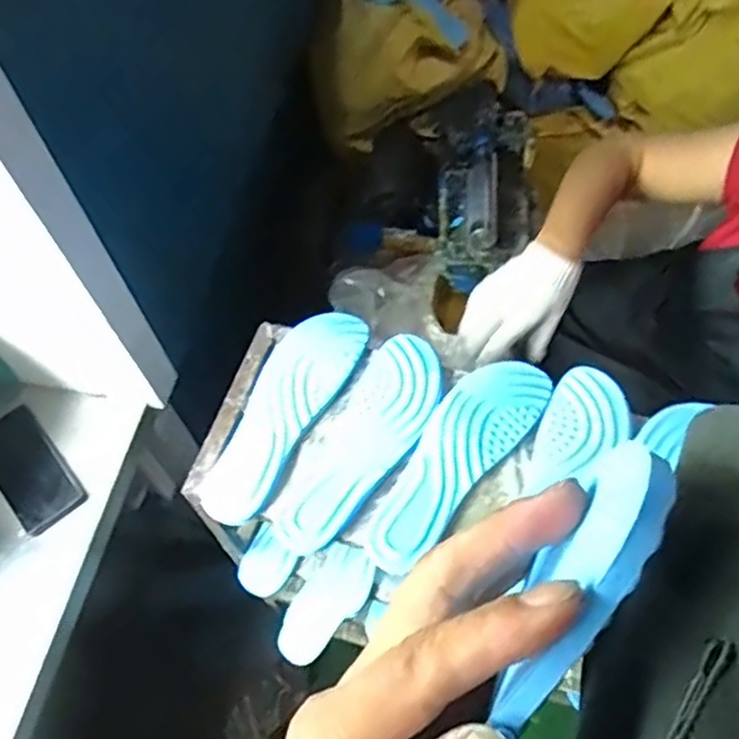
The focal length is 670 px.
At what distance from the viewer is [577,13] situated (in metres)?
1.313

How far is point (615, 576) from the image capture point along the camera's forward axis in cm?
17.3

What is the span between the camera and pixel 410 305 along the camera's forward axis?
109.1cm

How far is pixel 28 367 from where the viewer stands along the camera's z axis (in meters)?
0.858

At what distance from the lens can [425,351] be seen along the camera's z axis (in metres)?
0.698

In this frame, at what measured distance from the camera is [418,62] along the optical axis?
1.246 m

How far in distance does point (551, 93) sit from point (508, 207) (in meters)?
0.548

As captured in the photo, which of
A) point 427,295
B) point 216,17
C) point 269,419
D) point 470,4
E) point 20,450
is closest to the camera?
point 269,419

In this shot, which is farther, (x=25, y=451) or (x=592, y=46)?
(x=592, y=46)

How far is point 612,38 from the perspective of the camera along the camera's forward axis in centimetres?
134.7

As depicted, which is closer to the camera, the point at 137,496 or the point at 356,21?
the point at 137,496

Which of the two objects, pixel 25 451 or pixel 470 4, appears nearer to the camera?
pixel 25 451

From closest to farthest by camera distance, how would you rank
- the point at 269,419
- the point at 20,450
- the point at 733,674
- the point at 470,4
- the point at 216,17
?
the point at 733,674
the point at 269,419
the point at 20,450
the point at 216,17
the point at 470,4

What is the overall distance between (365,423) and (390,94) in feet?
2.740

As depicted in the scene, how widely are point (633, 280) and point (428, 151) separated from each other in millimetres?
440

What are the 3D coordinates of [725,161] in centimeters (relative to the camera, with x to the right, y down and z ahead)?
(47.5, -27.7, 89.7)

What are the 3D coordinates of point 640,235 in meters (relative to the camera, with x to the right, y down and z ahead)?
(0.653, -0.323, 1.622)

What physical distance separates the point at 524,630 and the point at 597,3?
142.7 cm

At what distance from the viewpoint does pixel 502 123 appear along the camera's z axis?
1074 mm

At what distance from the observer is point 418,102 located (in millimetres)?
1289

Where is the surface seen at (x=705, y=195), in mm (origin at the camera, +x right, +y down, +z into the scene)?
(457, -237, 915)

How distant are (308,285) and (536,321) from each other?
632mm

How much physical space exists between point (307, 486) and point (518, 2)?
3.865ft
